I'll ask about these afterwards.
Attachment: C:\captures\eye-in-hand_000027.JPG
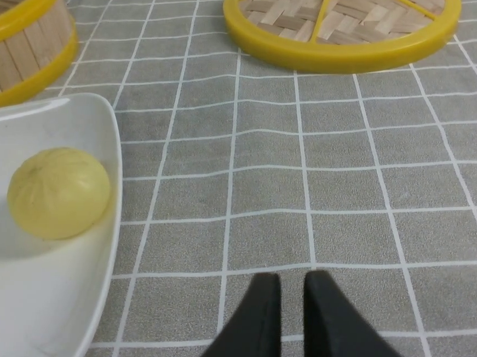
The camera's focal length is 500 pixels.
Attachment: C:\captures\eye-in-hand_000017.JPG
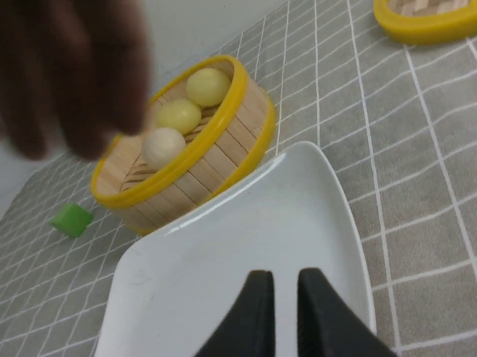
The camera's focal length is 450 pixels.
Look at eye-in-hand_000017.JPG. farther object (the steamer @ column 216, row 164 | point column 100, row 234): Point column 100, row 234
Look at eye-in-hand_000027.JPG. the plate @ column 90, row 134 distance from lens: 36 centimeters
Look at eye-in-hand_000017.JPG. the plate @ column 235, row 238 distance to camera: 39 centimeters
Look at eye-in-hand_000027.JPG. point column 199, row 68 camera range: 44 centimeters
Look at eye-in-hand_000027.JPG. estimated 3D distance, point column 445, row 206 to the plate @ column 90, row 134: 24 centimeters
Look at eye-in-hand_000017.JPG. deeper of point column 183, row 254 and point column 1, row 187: Point column 1, row 187
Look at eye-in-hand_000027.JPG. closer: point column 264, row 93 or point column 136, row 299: Point column 136, row 299
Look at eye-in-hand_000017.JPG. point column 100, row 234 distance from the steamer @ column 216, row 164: 24 centimeters
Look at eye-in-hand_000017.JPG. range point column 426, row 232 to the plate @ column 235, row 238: 17 centimeters
